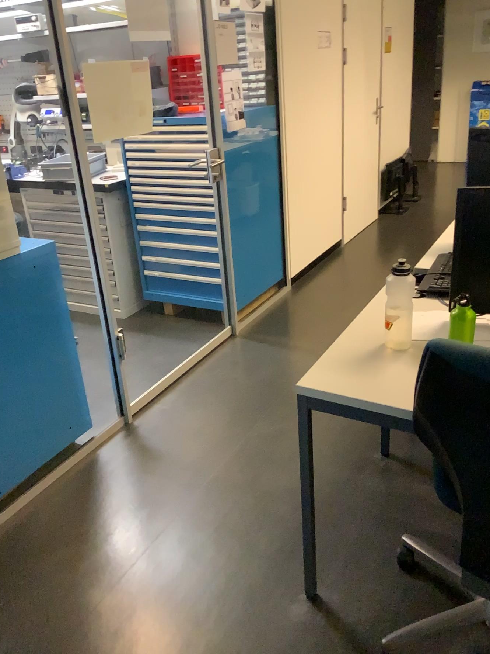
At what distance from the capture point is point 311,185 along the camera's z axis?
428 cm

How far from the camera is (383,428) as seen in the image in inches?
88.7

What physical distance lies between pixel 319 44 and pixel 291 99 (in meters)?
0.63

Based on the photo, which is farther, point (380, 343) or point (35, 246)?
point (35, 246)

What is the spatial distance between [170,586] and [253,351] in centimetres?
165

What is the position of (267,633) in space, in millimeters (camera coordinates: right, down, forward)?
(63, 867, 1686)

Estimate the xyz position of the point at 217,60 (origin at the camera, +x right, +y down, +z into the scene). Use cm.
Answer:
(-14, -138, 301)

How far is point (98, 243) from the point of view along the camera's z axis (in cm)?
374

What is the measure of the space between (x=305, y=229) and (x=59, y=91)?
96.9 inches

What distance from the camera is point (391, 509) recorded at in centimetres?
209

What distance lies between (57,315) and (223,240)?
127 centimetres

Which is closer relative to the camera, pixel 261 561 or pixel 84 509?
pixel 261 561

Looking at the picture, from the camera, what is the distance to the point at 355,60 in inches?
190

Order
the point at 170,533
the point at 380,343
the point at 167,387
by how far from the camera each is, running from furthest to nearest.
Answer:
the point at 167,387 → the point at 170,533 → the point at 380,343

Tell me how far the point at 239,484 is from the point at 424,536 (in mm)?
714

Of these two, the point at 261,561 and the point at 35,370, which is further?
the point at 35,370

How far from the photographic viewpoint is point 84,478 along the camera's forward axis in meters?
2.38

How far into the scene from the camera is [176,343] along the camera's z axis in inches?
138

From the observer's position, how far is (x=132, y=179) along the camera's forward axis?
3.64 m

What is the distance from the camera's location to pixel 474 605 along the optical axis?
5.05 feet

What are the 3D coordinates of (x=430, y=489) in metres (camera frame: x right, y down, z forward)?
(0.67, 0.59, 2.14)

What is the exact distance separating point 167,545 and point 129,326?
1964 mm

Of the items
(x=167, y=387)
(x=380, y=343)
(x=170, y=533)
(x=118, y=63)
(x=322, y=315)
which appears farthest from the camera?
(x=322, y=315)
